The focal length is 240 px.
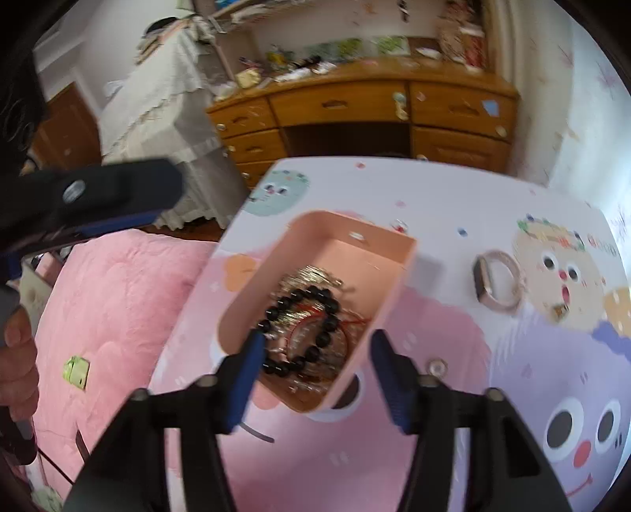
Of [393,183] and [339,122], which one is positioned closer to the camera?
[393,183]

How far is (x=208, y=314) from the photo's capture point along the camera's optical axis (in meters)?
0.282

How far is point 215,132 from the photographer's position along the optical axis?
99.2 cm

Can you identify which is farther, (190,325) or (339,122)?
(339,122)

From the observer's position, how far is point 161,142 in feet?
3.032

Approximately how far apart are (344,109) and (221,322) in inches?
29.78

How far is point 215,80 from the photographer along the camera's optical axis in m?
0.823

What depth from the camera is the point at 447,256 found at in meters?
0.239

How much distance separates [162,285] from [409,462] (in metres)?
0.621

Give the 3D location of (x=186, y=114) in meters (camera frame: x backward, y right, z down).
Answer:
(-0.832, -0.608, -0.734)

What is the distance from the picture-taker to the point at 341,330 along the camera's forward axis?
8.32 inches

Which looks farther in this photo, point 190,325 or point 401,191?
point 401,191

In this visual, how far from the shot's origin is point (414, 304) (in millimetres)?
222

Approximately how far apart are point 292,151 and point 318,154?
0.162 metres

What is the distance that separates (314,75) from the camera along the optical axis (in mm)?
616

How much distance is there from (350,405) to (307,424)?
0.141 ft

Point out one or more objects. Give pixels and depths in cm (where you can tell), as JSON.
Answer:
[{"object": "pink quilted bed", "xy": [118, 315], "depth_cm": 52.7}, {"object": "cartoon-print table", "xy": [454, 197], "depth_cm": 28.1}, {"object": "black bead bracelet", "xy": [304, 327]}, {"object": "small ring", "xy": [436, 366]}, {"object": "small charm", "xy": [560, 311]}, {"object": "pink open box", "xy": [252, 288], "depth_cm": 23.6}]

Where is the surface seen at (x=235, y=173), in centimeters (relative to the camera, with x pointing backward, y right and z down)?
(-118.0, -43.9, -53.1)
